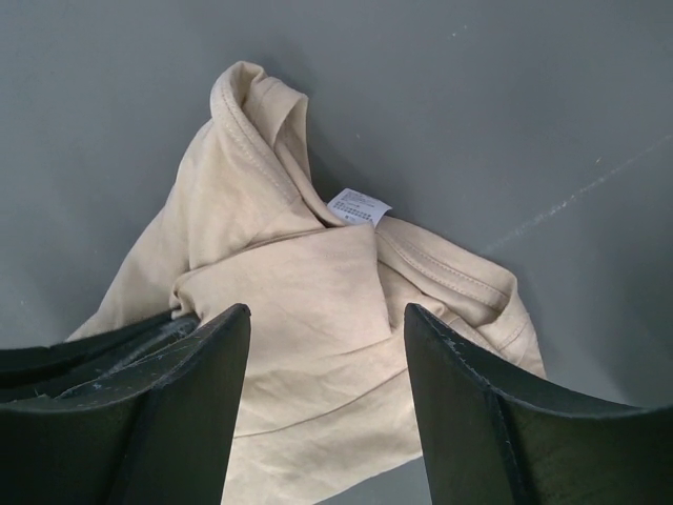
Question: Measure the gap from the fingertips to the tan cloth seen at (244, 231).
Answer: 11.6 cm

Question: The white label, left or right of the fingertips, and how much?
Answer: Right by 1.3 cm

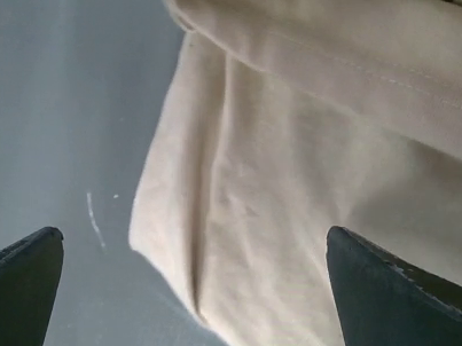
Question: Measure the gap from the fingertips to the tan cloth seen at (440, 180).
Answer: 8.3 cm

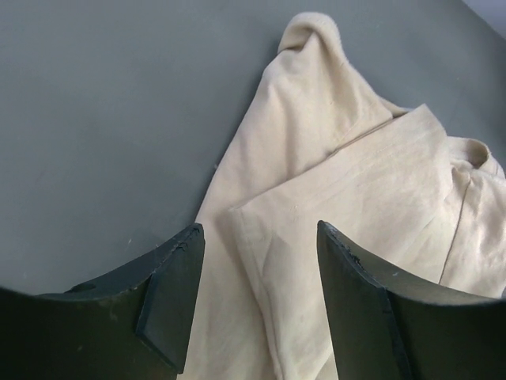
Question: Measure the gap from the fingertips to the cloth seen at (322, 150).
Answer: 7.6 cm

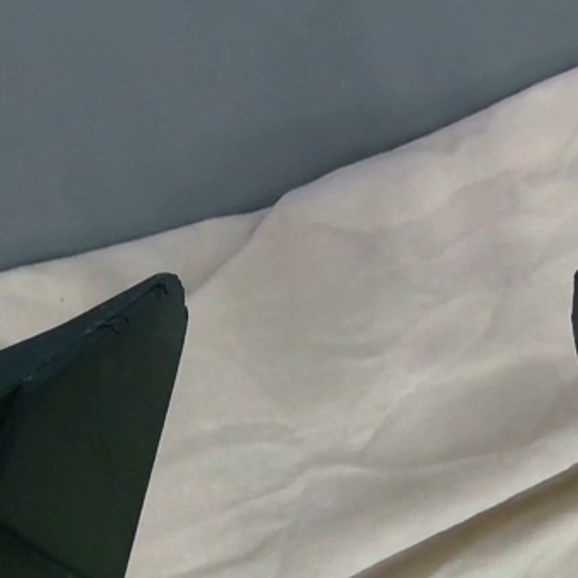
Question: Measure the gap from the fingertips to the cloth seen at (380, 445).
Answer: 9.5 cm

